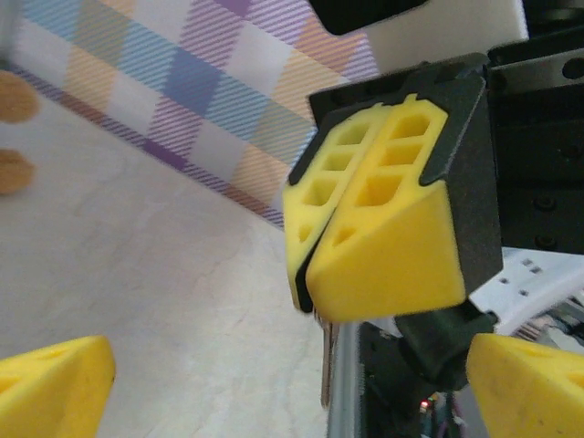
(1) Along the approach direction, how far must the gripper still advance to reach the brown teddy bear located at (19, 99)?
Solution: 275 mm
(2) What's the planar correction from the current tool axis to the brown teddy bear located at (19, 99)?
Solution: Left: 246 mm; up: 29 mm
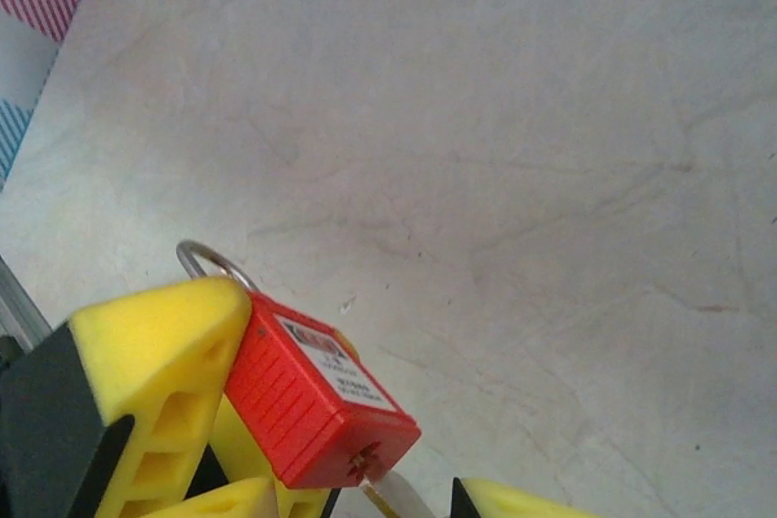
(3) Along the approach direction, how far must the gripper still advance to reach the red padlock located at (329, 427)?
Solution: 11 mm
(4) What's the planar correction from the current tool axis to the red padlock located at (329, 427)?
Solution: Left: 7 mm; up: 8 mm
